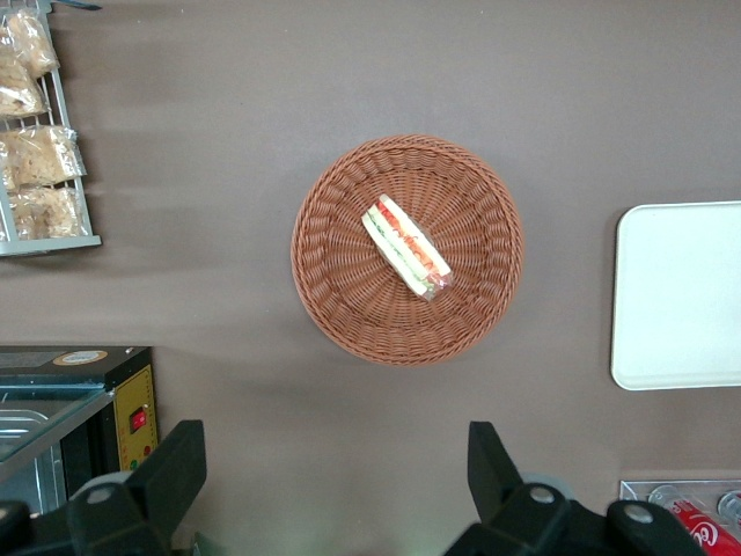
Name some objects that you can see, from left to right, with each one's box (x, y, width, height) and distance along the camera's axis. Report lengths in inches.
1. bagged bread: [0, 126, 86, 60]; 21.9 in
2. gray wire basket: [0, 0, 101, 256]; 22.8 in
3. black yellow toaster oven: [0, 346, 159, 167]; 18.4 in
4. bagged bread: [6, 8, 53, 71]; 21.5 in
5. bagged bread: [8, 188, 75, 52]; 22.4 in
6. brown wicker basket: [291, 136, 232, 229]; 24.3 in
7. wrapped sandwich: [361, 195, 92, 106]; 21.3 in
8. white rectangular tray: [611, 202, 130, 188]; 24.9 in
9. red soda can: [648, 485, 93, 71]; 24.2 in

